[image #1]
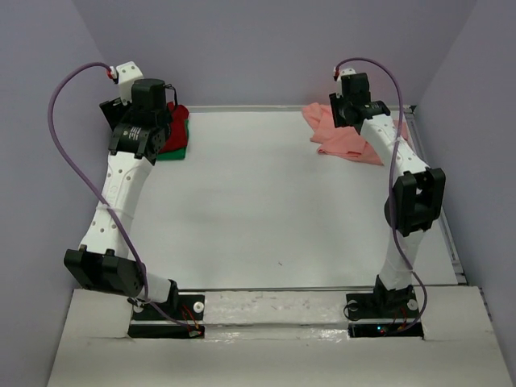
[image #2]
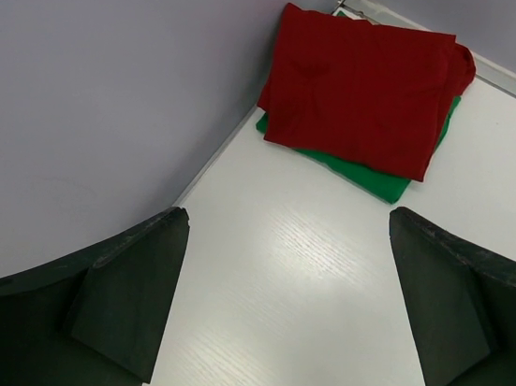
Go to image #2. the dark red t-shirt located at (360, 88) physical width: 23.4 centimetres
